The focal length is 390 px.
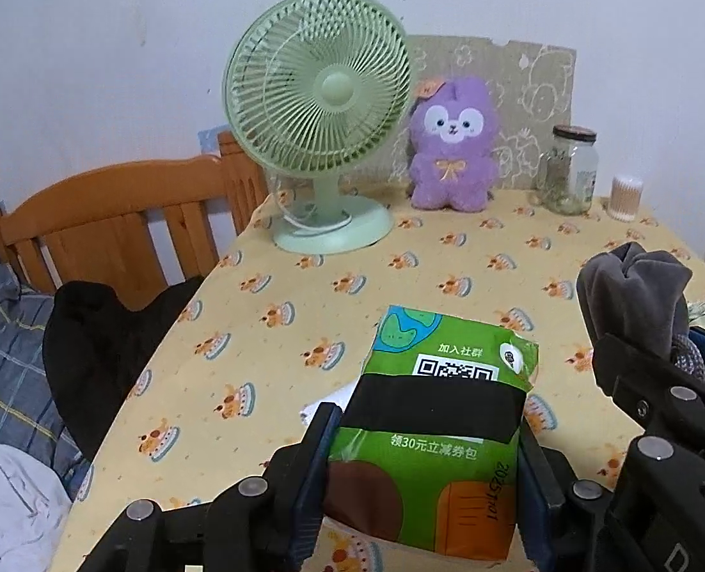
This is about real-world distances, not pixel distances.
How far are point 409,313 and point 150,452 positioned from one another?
0.869 ft

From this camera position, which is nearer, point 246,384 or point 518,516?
point 518,516

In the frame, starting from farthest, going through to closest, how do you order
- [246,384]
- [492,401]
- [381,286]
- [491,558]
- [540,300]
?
[381,286] > [540,300] > [246,384] > [492,401] > [491,558]

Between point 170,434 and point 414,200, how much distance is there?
48.9 centimetres

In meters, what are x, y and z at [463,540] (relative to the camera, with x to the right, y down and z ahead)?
(0.025, 0.061, 0.077)

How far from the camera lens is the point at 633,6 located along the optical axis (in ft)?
1.438

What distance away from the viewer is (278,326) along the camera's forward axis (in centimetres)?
39.2

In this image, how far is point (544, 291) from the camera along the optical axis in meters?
0.396

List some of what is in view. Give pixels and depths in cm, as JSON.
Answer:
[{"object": "green tissue pack", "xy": [444, 431], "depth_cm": 9.2}]

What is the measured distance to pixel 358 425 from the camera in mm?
101

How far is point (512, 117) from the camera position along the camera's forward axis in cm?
61.1

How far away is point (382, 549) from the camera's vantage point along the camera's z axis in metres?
0.194

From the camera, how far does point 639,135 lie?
0.570 meters

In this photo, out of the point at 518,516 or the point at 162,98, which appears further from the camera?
the point at 162,98

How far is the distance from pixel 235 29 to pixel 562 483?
75.8 centimetres

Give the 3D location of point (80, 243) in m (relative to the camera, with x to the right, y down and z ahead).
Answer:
(-0.686, -0.115, 0.811)

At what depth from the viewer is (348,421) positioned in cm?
10.4

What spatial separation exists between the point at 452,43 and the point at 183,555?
2.312 feet
